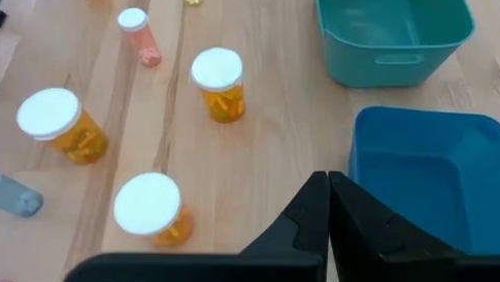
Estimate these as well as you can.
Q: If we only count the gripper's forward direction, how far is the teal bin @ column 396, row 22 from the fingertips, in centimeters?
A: 34.3 centimeters along the approach axis.
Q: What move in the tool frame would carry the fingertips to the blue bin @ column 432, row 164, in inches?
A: In the end effector's own frame, reaching the blue bin @ column 432, row 164 takes a move of 4.9 inches to the right, 3.7 inches down and 7.7 inches forward.
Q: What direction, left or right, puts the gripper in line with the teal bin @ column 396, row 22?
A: Confirmed: right.
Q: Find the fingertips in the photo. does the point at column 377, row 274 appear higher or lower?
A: The point at column 377, row 274 is lower in the photo.
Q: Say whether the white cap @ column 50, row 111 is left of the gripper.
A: yes
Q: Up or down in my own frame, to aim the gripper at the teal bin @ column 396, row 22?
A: For pointing at the teal bin @ column 396, row 22, the required vertical shift in gripper coordinates is up.
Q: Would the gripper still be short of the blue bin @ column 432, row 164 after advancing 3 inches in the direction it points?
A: yes
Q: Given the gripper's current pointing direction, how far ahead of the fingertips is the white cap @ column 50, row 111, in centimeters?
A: 15.4 centimeters or so.
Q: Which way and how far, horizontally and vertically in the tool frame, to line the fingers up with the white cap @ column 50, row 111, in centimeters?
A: The gripper should go 20.5 centimeters to the left and 2.5 centimeters down.
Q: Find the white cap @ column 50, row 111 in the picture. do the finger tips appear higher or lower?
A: The finger tips are lower in the picture.
